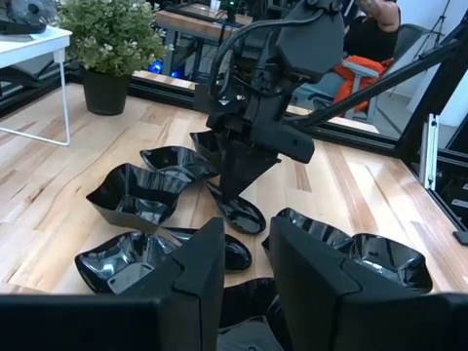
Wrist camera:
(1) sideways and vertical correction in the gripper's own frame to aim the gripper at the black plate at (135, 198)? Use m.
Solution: 0.114 m left and 0.098 m down
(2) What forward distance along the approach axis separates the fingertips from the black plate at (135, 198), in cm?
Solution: 25.4 cm
